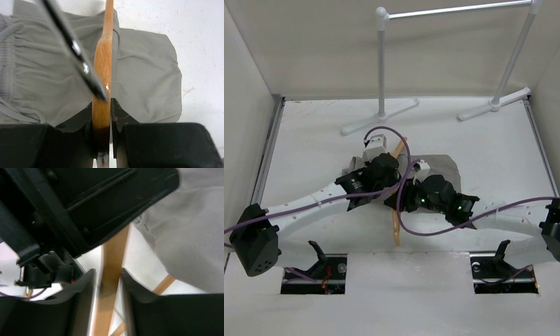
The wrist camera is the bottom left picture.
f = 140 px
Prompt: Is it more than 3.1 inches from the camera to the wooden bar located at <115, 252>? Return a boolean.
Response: true

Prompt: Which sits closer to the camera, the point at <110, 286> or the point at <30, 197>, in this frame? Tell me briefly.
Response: The nearer one is the point at <30, 197>.

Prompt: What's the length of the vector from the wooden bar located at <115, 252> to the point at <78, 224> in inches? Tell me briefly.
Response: About 1.9 inches, straight-line.

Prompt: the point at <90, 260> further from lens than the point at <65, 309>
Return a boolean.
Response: true

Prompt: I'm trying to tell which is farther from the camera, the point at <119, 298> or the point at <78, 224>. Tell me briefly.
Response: The point at <119, 298>.

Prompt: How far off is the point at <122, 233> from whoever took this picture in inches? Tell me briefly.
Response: The point at <122, 233> sits about 4.4 inches away.

